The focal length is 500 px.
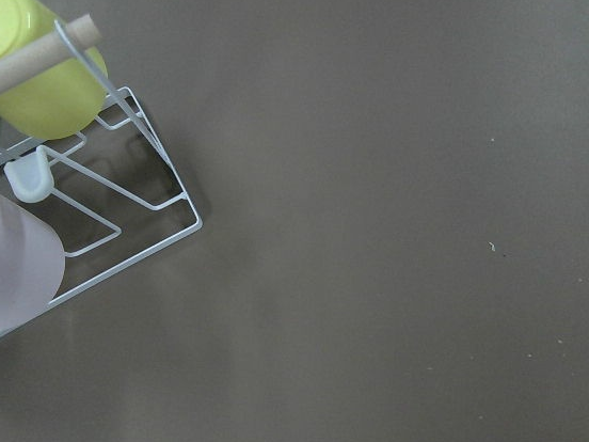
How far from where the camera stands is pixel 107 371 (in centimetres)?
36.7

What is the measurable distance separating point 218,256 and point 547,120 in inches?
11.25

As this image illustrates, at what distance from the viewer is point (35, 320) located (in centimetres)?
37.5

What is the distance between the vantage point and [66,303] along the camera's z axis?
0.378 m

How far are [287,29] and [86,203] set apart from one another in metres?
0.220

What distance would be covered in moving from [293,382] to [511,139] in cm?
25.7

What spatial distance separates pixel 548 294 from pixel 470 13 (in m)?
0.239

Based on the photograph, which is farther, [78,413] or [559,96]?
[559,96]

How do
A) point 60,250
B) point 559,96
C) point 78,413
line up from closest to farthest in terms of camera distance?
point 60,250, point 78,413, point 559,96

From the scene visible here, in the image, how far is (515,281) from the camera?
38.0 cm

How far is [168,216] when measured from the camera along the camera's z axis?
1.277 feet

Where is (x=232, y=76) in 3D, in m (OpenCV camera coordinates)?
(-0.052, -0.120, 0.416)

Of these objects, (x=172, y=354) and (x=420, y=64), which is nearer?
(x=172, y=354)

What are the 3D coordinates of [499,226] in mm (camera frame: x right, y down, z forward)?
(159, 5, 389)

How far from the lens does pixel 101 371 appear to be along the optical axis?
367 millimetres

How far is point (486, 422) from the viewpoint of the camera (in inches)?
14.12

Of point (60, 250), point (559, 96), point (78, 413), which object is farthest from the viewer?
point (559, 96)

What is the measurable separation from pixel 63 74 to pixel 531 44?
1.187 ft

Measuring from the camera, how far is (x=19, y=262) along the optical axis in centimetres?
26.0

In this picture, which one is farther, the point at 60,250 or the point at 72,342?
the point at 72,342

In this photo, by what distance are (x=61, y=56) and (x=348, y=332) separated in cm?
26.1

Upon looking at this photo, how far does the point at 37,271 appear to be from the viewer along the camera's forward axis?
0.279 meters

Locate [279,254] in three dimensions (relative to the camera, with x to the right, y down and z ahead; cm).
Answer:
(-1.2, 2.6, 38.5)
